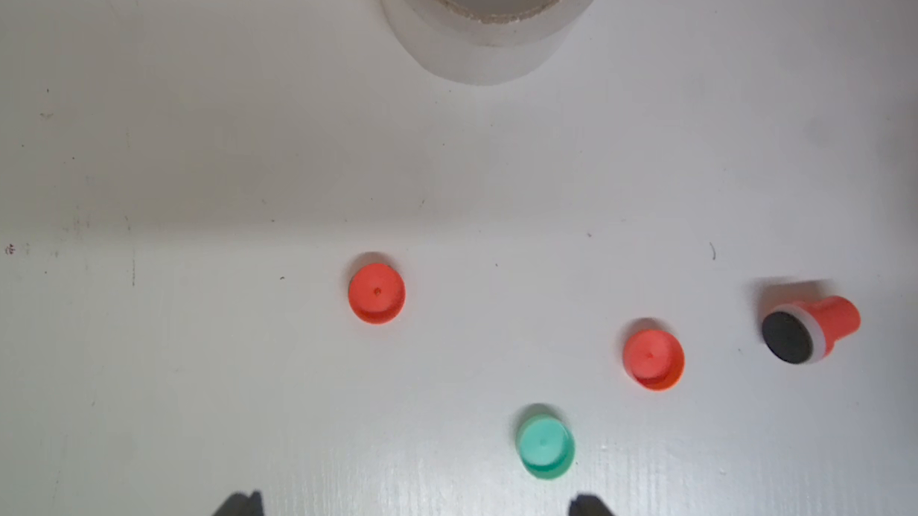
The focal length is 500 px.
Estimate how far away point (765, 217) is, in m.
0.242
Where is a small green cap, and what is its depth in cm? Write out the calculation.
Location: (544, 439)
Opposite edges: (521, 458), (570, 433)
Size in pixels = √((570 - 521)² + (458 - 433)²) = 55 px
Actual size ≈ 2.5 cm
Depth = focal length × actual size / size in pixels = 500 × 2.5 / 55 = 22.7 cm
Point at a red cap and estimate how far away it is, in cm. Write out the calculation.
Location: (375, 287)
Opposite edges: (356, 314), (397, 273)
Size in pixels = √((397 - 356)² + (314 - 273)²) = 58 px
Actual size ≈ 2.6 cm
Depth = focal length × actual size / size in pixels = 500 × 2.6 / 58 = 22.4 cm
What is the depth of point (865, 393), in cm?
24.1
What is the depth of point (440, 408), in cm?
23.5
